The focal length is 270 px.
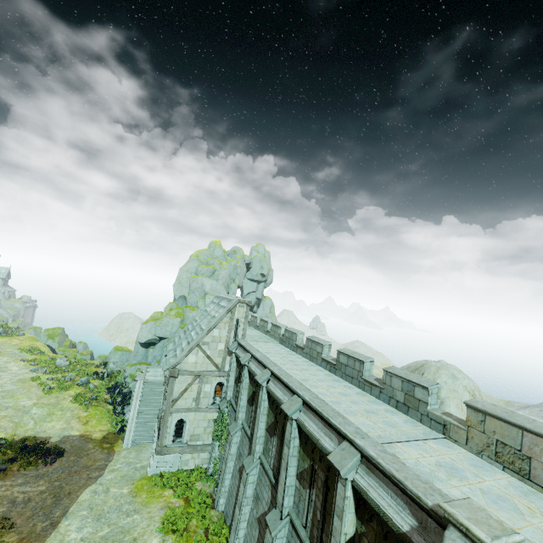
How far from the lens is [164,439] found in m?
20.2

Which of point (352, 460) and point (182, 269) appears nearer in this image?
point (352, 460)

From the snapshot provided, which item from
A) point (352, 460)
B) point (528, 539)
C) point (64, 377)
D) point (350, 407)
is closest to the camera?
point (528, 539)

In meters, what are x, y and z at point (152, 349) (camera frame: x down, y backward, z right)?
(10.18, -35.59, -15.63)

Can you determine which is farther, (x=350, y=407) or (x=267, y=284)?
(x=267, y=284)

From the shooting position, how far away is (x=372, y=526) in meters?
7.29

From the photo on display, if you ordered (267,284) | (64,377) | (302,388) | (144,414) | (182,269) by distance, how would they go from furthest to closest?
(267,284) > (182,269) > (64,377) > (144,414) > (302,388)

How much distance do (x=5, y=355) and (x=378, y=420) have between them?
158 ft

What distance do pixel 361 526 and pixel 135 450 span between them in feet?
70.6

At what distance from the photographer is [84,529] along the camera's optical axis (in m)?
15.0

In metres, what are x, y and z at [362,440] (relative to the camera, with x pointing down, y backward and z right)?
(4.99, -8.00, 2.69)

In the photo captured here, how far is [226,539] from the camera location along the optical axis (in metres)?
15.2

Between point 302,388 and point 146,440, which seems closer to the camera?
point 302,388

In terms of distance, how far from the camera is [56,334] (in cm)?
4612

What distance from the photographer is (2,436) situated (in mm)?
21594

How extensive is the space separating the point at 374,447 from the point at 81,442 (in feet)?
83.4

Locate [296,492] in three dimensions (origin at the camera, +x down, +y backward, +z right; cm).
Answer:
(881, -1082, 100)

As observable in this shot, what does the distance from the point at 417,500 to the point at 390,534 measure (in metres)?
1.70

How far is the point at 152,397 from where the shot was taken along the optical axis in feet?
86.8

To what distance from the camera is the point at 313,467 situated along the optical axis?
10227 mm

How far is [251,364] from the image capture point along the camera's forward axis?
1775 centimetres

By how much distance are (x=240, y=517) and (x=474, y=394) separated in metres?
37.4

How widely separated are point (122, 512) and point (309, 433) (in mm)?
14818
